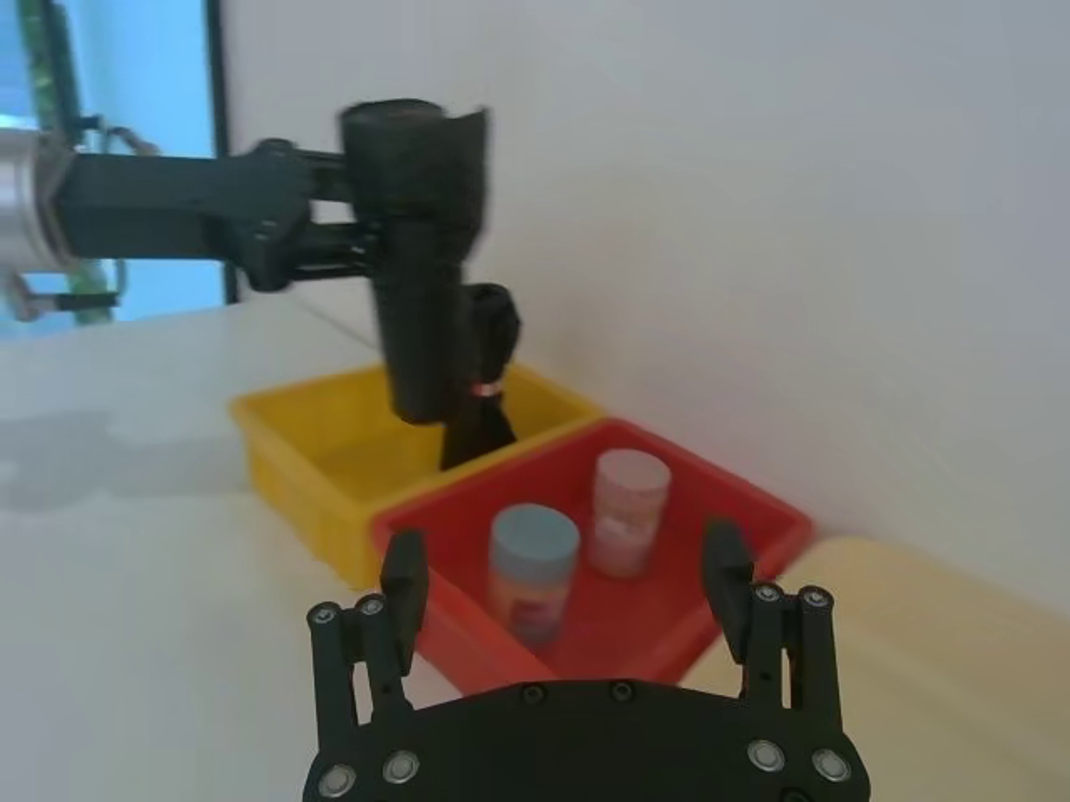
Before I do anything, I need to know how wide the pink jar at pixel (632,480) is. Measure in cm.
About 4.4 centimeters.
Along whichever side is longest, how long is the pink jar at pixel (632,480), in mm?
About 89 millimeters.
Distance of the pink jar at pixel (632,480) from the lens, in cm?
About 43.2 centimeters.
